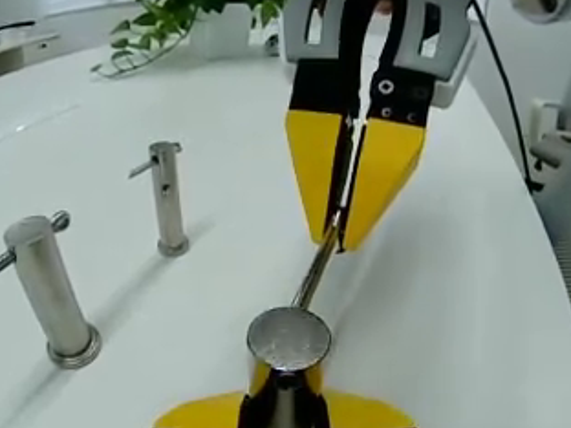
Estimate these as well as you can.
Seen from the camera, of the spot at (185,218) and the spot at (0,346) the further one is the spot at (185,218).
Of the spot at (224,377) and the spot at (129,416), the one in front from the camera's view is the spot at (129,416).
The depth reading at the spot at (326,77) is 14 cm.
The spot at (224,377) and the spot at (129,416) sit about 4 cm from each other.
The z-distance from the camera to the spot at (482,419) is 13 cm.
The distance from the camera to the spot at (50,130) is 40 cm.
